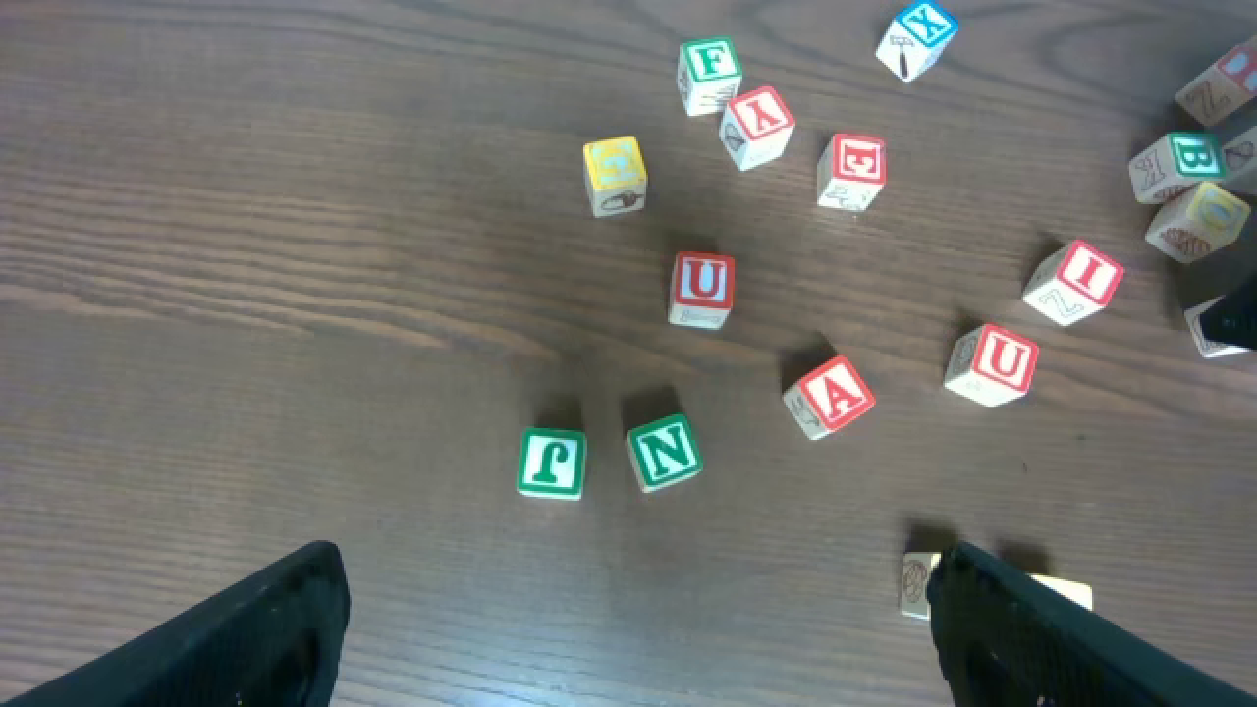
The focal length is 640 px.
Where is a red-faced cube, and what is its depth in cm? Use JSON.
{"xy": [827, 399], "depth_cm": 31.6}
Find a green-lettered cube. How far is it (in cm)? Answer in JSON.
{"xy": [552, 454], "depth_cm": 30.2}
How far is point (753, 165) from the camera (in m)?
0.387
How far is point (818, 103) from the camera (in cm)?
40.4
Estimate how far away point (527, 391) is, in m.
0.342
